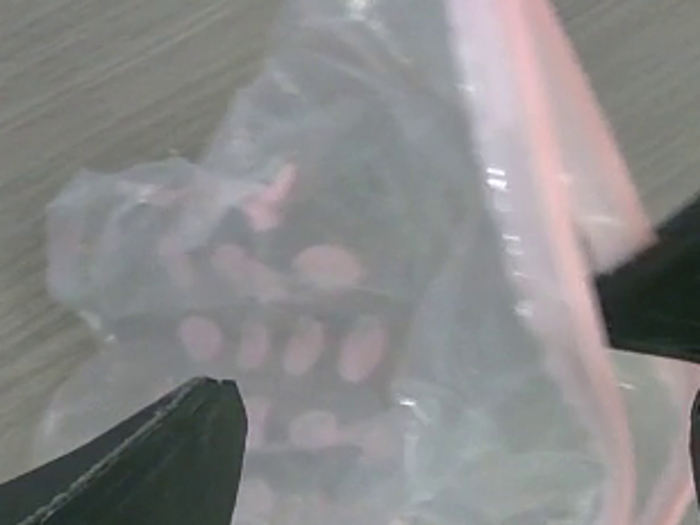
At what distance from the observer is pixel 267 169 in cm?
48.1

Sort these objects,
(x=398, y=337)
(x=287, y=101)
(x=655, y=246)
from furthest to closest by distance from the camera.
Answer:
(x=287, y=101) → (x=398, y=337) → (x=655, y=246)

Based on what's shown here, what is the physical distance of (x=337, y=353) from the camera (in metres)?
0.460

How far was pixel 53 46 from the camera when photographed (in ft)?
1.659

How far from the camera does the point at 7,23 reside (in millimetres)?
508

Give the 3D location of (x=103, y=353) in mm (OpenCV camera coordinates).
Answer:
(-122, 46, 468)

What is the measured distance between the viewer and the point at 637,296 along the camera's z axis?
7.82 inches

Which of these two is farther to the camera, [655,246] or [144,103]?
[144,103]

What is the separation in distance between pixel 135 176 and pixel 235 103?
0.065m

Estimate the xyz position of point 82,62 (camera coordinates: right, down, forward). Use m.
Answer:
(-0.140, -0.106, 0.504)

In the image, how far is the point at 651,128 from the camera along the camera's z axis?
0.502 m

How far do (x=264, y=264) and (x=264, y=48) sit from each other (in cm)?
12.4

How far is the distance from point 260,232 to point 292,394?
8.5cm

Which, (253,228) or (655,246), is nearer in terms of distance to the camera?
(655,246)

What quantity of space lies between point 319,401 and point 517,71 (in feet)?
0.947

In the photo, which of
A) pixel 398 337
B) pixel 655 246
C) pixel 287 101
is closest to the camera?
pixel 655 246

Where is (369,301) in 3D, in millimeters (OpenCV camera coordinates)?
(11, 20, 459)

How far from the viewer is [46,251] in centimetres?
48.0

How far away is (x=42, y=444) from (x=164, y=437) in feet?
1.190

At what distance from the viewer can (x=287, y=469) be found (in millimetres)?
450

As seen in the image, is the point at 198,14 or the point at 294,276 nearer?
the point at 294,276

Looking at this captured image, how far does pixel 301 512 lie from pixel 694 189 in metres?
0.281

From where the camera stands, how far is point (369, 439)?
17.58 inches
